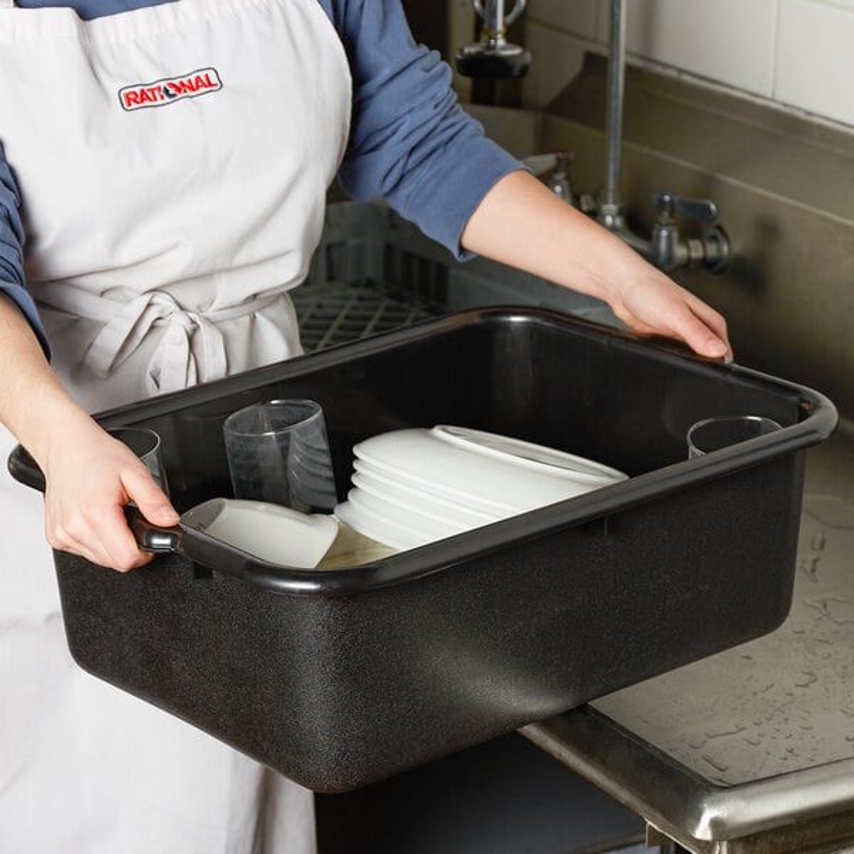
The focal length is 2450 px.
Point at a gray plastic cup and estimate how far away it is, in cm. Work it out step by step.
Location: (281, 454)
Edge pixels: (238, 410), (332, 508)
Span in pixels = √((332 - 238)² + (508 - 410)²) = 136 px
Real span ≈ 12.5 cm
Distance = focal length × real span / span in pixels = 2450 × 12.5 / 136 = 225.2 cm
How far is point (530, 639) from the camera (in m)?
2.011
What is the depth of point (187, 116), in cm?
247.6
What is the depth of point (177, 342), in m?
2.548
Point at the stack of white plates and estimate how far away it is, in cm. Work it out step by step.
Location: (457, 481)
Edge pixels: (338, 507), (622, 473)
Span in pixels = √((622 - 338)² + (507 - 473)²) = 286 px
Real span ≈ 25.4 cm
Distance = focal length × real span / span in pixels = 2450 × 25.4 / 286 = 217.6 cm
